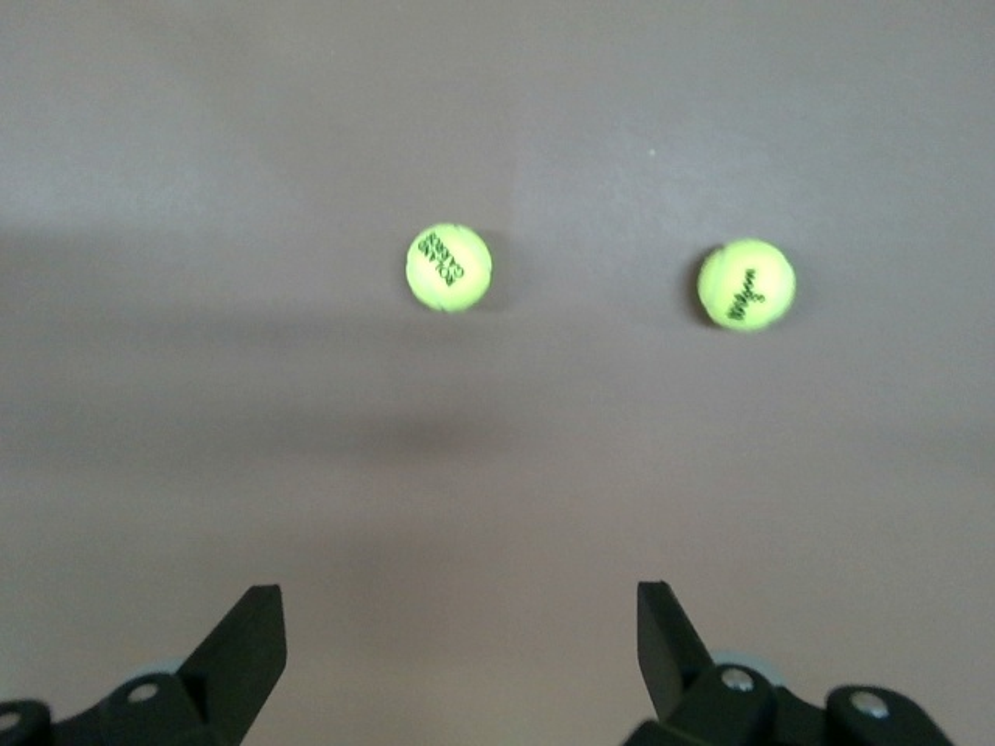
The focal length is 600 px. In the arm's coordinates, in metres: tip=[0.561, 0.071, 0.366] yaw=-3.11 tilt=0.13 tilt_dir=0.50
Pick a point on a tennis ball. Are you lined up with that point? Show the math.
Tennis ball: pixel (748, 278)
Going straight down, the gripper lands at: (532, 371)
Gap right in the picture ≈ 0.161 m
Gap up in the picture ≈ 0.077 m
Picture right, in the arm's axes = (cos(yaw), sin(yaw)) = (cos(-3.11), sin(-3.11)) = (-1.000, -0.032)
Picture up, in the arm's axes = (-sin(yaw), cos(yaw)) = (0.032, -1.000)
Move = gap right · picture right + gap up · picture up = 0.161 · (-1.000, -0.032) + 0.077 · (0.032, -1.000) = (-0.159, -0.082) m
New position = tip + move = (0.561, 0.071) + (-0.159, -0.082) = (0.402, -0.011) m
Distance to move = √((-0.159)² + (-0.082)²) = 0.179 m
Lined up (within 0.02 m)? 0.179 ≥ 0.02, so no
